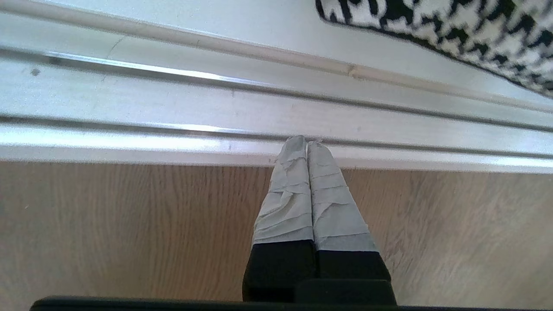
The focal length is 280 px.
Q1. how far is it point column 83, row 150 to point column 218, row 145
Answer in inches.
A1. 4.0 in.

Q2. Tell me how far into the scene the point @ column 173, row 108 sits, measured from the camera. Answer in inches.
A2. 8.4 in.

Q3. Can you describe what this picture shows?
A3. A gripper with its tape-wrapped fingertips together points at a pale grooved track running beside a brown wood-grain surface, with a piece of black and white fabric in the top right corner.

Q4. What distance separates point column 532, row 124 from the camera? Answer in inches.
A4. 16.0 in.

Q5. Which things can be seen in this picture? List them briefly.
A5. Gripper fingers, metal track, wooden surface, patterned fabric

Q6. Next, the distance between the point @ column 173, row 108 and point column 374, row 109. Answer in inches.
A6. 7.6 in.

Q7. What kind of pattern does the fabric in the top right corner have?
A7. It has a jagged black and white pattern that looks like houndstooth.

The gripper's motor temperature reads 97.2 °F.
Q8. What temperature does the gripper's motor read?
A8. The gripper's motor reads 97.2 °F.

